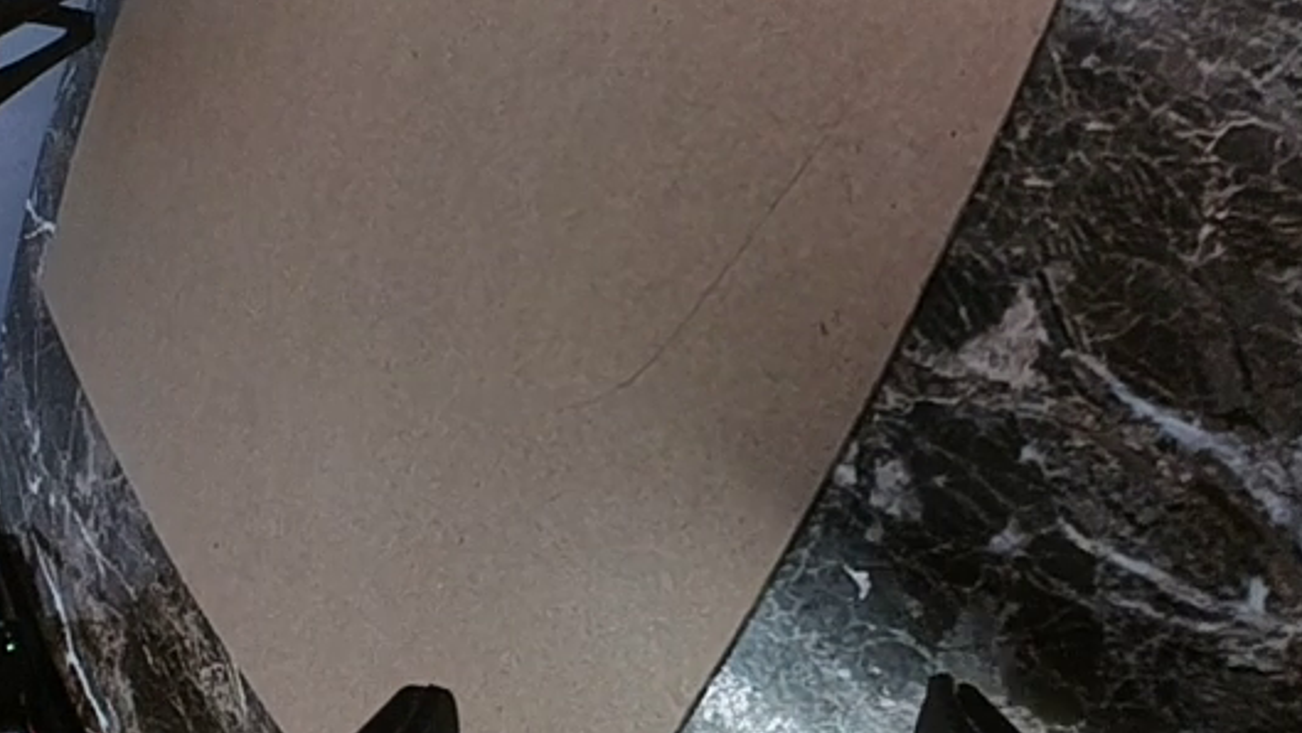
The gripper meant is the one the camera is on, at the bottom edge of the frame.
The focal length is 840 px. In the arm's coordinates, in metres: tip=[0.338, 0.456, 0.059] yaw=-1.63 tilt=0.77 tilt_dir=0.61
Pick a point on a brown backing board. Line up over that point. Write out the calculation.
Brown backing board: pixel (567, 62)
Spot straight below the gripper: (824, 647)
Error right in the picture ~ -0.054 m
Error up in the picture ~ 0.112 m
Picture right, in the arm's axes = (cos(yaw), sin(yaw)) = (cos(-1.63), sin(-1.63)) = (-0.059, -0.998)
Picture up, in the arm's axes = (-sin(yaw), cos(yaw)) = (0.998, -0.059)
Move = error right * picture right + error up * picture up = -0.054 * (-0.059, -0.998) + 0.112 * (0.998, -0.059) = (0.115, 0.047) m
New position = tip + move = (0.338, 0.456) + (0.115, 0.047) = (0.453, 0.503) m
Length of the move = sqrt(0.115**2 + 0.047**2) = 0.124 m
Lined up to begin with (within 0.02 m)? 0.124 >= 0.02, so no
